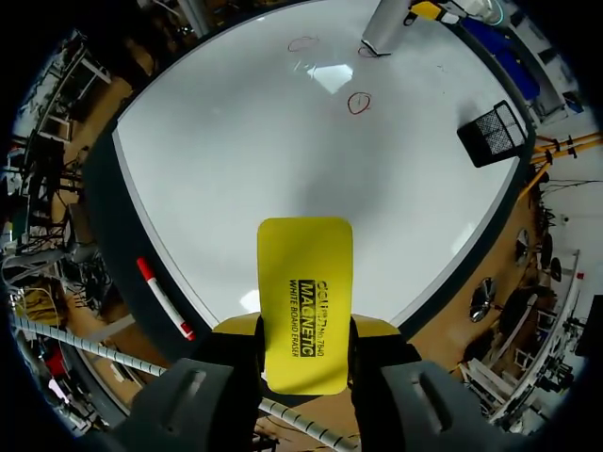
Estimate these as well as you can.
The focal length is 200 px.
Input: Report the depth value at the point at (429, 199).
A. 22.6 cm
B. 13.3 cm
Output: A.
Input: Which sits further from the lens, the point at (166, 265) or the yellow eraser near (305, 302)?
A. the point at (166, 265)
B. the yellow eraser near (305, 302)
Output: A.
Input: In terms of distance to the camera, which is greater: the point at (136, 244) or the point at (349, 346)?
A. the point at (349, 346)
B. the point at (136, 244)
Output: B.
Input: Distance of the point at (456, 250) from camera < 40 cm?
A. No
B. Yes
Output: B.
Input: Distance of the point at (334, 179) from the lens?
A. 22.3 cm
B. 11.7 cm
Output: A.
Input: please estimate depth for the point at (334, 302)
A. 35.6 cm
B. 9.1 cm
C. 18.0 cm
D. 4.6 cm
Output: B.
